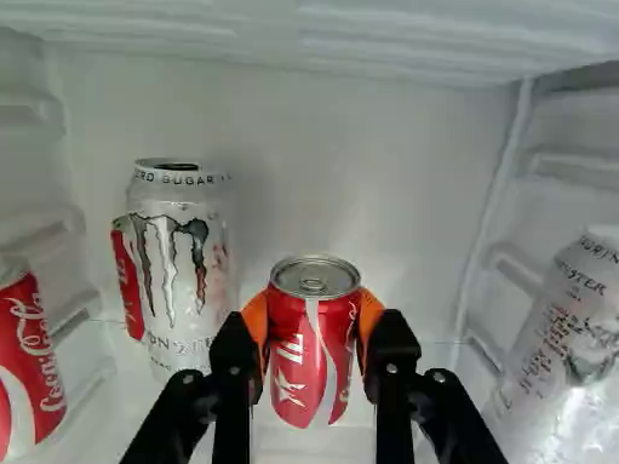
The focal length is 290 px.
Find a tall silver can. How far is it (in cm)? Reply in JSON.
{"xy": [176, 200], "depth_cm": 14.6}
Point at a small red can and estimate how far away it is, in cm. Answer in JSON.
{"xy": [122, 236], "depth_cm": 16.6}
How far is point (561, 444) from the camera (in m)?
0.12
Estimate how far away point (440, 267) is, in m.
0.28
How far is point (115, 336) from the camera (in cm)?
29.7
